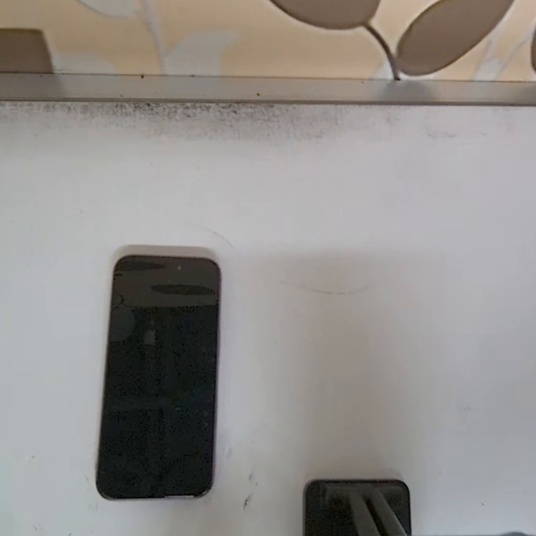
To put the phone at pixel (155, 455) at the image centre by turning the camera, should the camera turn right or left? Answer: left
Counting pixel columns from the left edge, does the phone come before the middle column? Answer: yes
